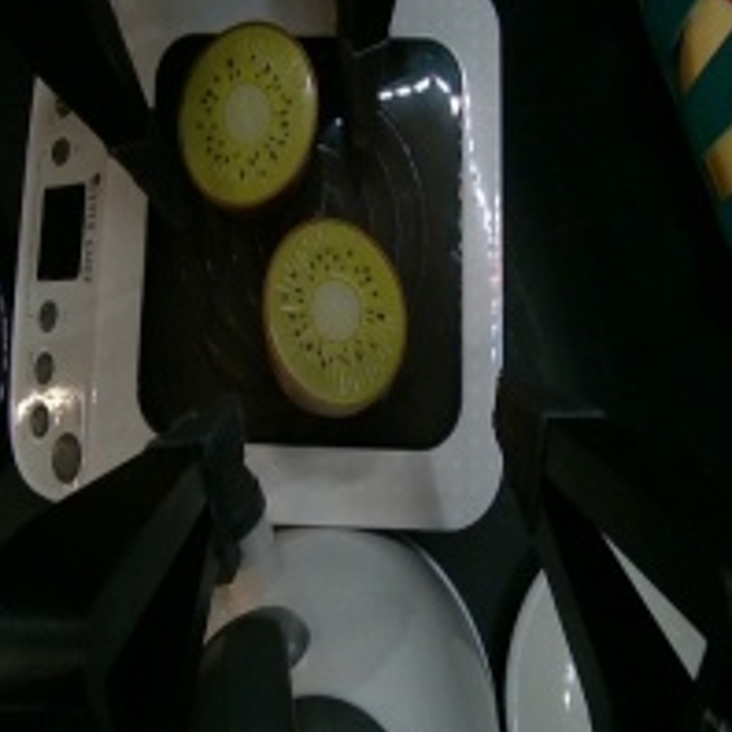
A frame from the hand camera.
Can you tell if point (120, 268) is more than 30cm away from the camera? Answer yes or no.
No.
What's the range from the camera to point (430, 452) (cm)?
About 20.5cm.
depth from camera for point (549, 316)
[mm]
About 241mm.
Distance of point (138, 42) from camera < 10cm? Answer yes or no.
No.
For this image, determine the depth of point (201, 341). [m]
Looks like 0.209m.
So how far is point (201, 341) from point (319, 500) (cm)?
Around 6.1cm.
